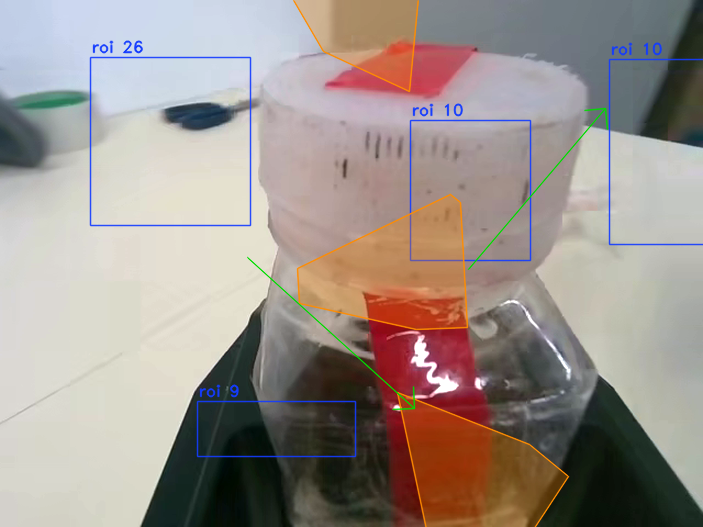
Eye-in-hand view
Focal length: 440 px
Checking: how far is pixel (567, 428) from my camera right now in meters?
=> approximately 0.062 m
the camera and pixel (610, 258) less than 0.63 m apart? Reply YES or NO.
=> YES
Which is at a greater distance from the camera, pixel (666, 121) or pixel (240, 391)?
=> pixel (666, 121)
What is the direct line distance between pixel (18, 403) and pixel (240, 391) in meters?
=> approximately 0.202 m
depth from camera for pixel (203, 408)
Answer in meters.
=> approximately 0.064 m
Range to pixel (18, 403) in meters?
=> approximately 0.202 m
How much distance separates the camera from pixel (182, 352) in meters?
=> approximately 0.230 m
